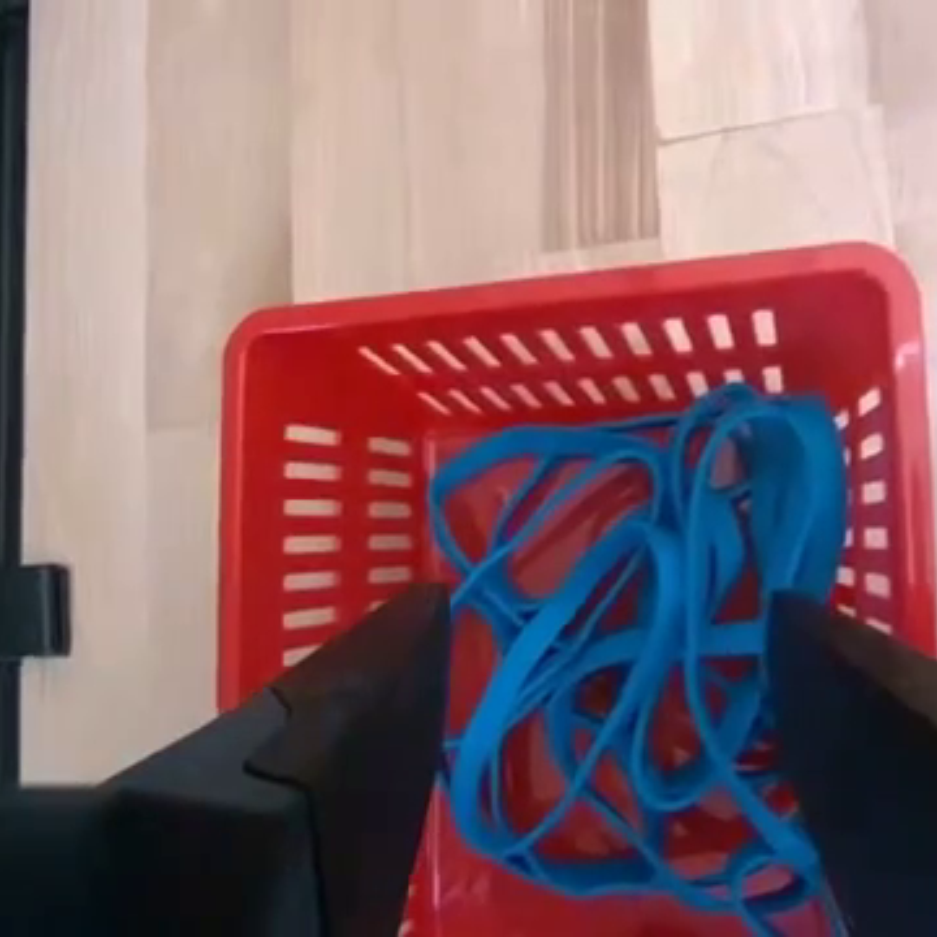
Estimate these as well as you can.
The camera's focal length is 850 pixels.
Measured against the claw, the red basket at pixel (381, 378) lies left.
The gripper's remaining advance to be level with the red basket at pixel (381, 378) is 6 cm.
